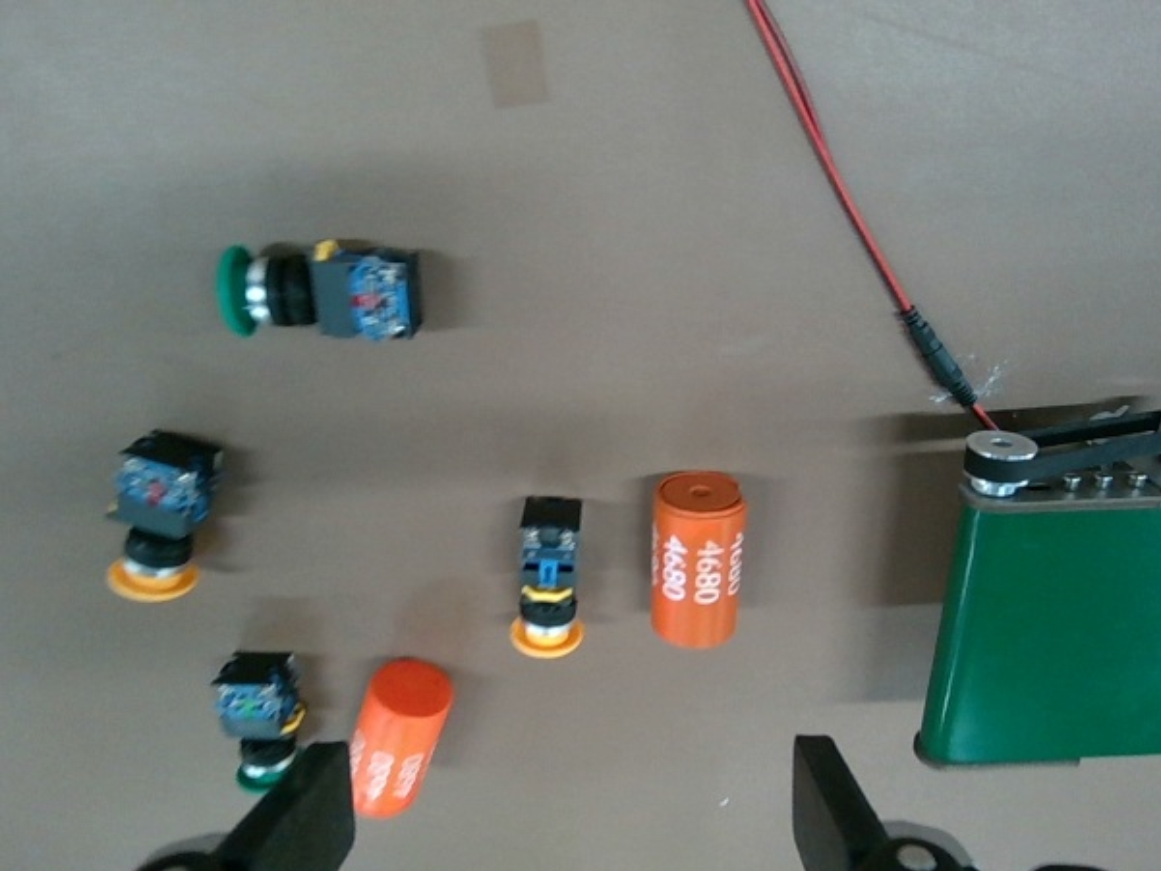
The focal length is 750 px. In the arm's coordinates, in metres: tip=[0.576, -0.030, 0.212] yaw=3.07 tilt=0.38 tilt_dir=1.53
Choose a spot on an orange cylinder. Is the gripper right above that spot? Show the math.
Orange cylinder: pixel (698, 506)
Where the gripper would land: (595, 394)
Gap right in the image ≈ 0.047 m
Gap up in the image ≈ -0.045 m
Image right, in the arm's axes = (cos(yaw), sin(yaw)) = (cos(3.07), sin(3.07)) = (-0.997, 0.072)
Image up, in the arm's axes = (-sin(yaw), cos(yaw)) = (-0.072, -0.997)
Move = gap right × image right + gap up × image up = 0.047 × (-0.997, 0.072) + (-0.045) × (-0.072, -0.997) = (-0.044, 0.048) m
New position = tip + move = (0.576, -0.030) + (-0.044, 0.048) = (0.532, 0.018) m
Length of the move = √((-0.044)² + 0.048²) = 0.065 m
Lined up (within 0.02 m)? 0.065 ≥ 0.02, so no
